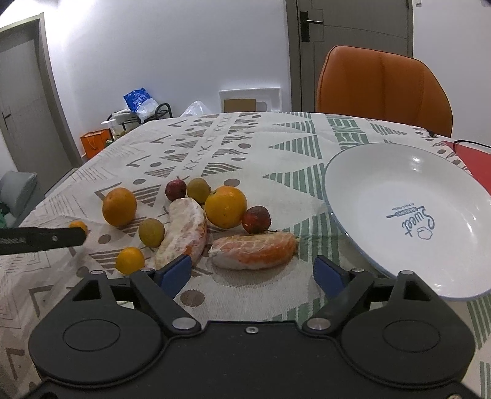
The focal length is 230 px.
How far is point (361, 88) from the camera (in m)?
0.569
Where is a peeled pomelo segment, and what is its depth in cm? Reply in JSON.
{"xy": [260, 251], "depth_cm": 16.3}
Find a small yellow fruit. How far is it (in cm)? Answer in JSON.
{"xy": [130, 259], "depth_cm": 16.8}
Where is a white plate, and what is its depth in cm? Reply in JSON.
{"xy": [411, 211], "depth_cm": 19.5}
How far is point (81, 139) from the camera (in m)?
2.057
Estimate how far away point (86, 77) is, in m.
1.646
